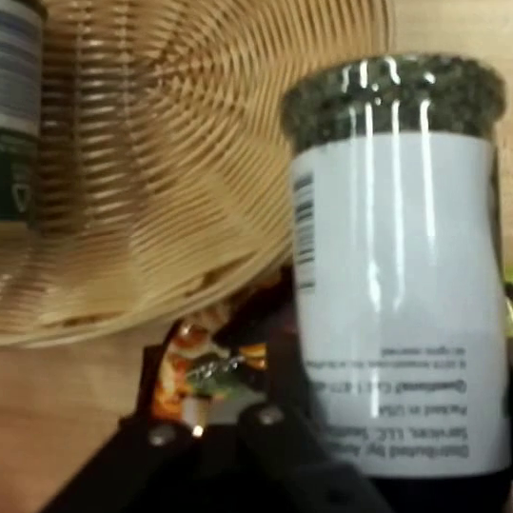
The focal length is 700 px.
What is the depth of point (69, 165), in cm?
24.1
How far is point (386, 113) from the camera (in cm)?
13.0
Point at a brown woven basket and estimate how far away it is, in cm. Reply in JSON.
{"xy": [182, 41], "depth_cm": 23.8}
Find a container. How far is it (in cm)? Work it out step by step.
Location: (389, 117)
Edges: (296, 297), (504, 294)
Size in the image = sqrt((504 - 296)^2 + (297 - 294)^2) = 208 px
Actual size ≈ 4.1 cm
Depth = focal length * actual size / size in the image = 700 * 4.1 / 208 = 13.8 cm
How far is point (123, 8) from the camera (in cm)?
23.7
